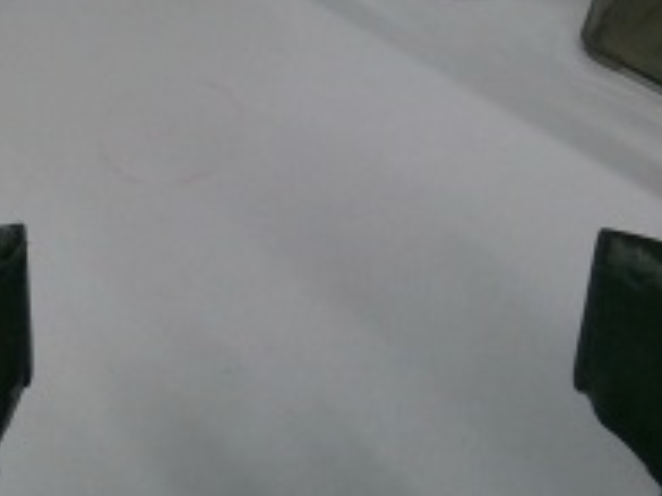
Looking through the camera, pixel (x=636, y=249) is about 8cm away.
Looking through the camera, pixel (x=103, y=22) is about 22cm away.
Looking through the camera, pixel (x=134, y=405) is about 15cm away.
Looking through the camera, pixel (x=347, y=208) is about 18cm away.
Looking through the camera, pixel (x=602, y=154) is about 19cm away.
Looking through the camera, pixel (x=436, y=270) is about 17cm away.
